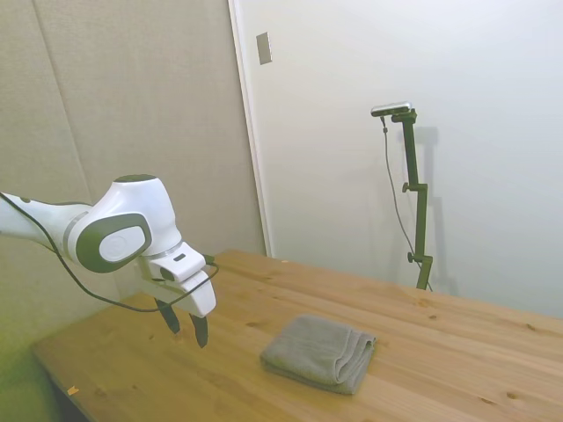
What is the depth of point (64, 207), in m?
0.581
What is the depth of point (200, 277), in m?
0.604
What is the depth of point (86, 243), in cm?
49.5
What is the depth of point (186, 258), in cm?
60.6
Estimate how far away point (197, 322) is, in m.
0.651
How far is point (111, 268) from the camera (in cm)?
52.2
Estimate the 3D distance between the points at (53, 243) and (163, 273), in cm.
17.7
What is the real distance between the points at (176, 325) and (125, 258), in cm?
26.9
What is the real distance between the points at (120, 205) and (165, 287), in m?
0.190
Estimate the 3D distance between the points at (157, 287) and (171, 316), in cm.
8.9
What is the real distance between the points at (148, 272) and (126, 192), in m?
0.152
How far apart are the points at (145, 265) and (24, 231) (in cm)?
18.4
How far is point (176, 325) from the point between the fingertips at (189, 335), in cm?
4.2
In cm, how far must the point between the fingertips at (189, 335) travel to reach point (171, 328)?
4.3
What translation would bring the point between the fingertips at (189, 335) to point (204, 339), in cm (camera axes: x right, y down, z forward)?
3.8, -0.2, -3.0
